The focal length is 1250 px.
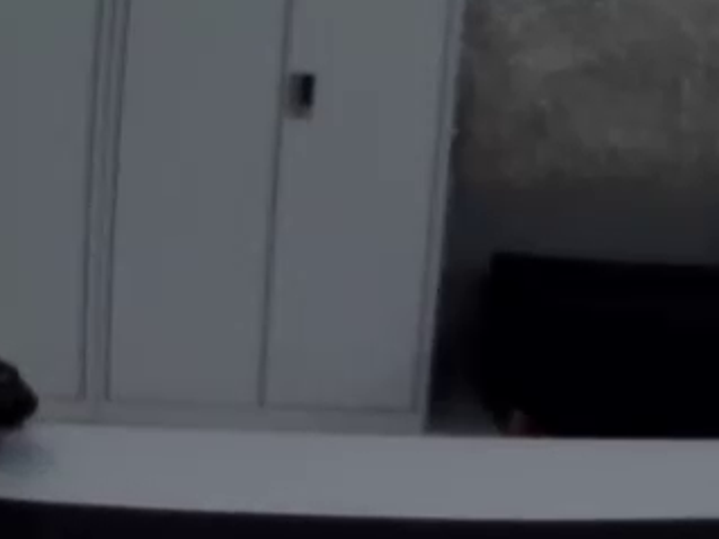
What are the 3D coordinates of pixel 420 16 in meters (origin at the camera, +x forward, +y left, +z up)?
(3.490, -0.170, 0.723)

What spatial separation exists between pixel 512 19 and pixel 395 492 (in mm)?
3282

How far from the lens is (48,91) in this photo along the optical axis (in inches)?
134.77

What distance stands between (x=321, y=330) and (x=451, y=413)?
61.8cm

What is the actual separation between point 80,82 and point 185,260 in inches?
23.84

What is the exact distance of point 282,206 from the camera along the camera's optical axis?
355.7cm

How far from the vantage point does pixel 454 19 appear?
3.505 metres

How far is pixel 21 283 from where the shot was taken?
11.559 feet

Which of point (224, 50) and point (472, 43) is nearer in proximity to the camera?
point (224, 50)

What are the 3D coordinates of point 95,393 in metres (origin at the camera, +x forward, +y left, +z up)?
(3.601, 0.783, -0.362)

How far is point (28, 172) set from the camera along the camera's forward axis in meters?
3.462

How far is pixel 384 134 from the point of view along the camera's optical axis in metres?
3.543

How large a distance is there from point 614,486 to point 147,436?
41.8cm

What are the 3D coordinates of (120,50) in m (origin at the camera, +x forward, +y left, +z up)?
(3.421, 0.680, 0.624)

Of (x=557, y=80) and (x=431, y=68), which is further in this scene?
(x=557, y=80)

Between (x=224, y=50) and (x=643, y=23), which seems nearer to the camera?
(x=224, y=50)

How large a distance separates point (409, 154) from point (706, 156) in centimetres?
128.2

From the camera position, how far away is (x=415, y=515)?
94.4cm

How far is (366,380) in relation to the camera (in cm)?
368.5

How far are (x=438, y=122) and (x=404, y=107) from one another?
0.108 metres

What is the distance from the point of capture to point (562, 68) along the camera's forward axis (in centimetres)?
412.5
